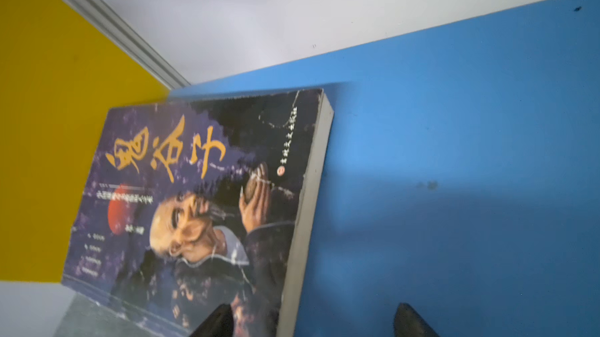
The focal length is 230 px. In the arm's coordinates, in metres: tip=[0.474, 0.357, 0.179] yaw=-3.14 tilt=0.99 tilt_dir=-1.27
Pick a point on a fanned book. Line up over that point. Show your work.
Fanned book: pixel (192, 228)
Where the gripper would land: (326, 315)
Error right in the picture: about -0.080 m
Error up in the picture: about 0.046 m
Picture right, in the arm's axes = (cos(yaw), sin(yaw)) = (cos(-3.14), sin(-3.14)) = (-1.000, -0.002)
Picture up, in the arm's axes = (-sin(yaw), cos(yaw)) = (0.002, -1.000)
Move = error right * picture right + error up * picture up = -0.080 * (-1.000, -0.002) + 0.046 * (0.002, -1.000) = (0.080, -0.046) m
New position = tip + move = (0.474, 0.357) + (0.080, -0.046) = (0.554, 0.311) m
Length of the move = sqrt(0.080^2 + (-0.046)^2) = 0.092 m
Lined up before moving (within 0.02 m)? 0.092 >= 0.02, so no
